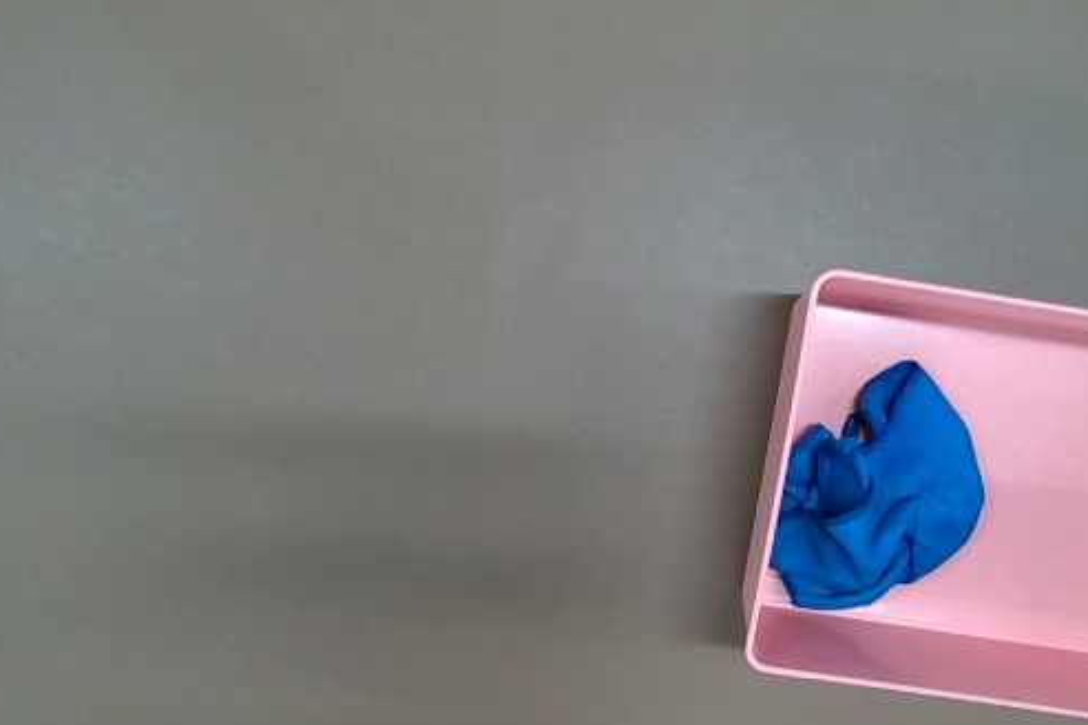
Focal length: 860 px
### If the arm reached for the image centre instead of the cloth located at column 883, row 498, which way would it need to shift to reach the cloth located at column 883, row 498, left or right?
right

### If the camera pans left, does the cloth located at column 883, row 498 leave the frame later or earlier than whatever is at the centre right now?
earlier

